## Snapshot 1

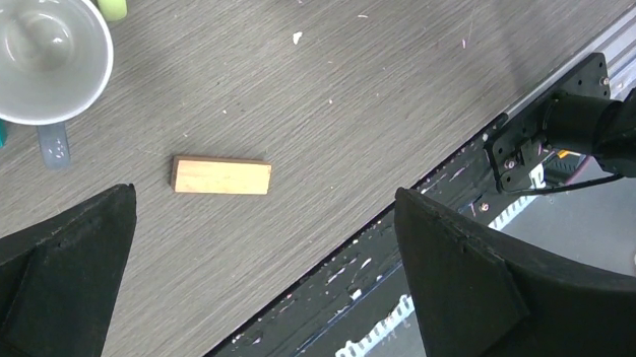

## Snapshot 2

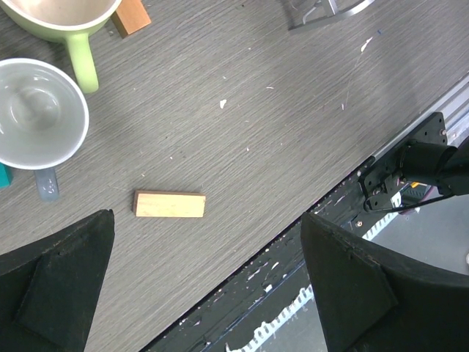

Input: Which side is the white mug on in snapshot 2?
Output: Left
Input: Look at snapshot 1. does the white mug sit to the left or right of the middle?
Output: Left
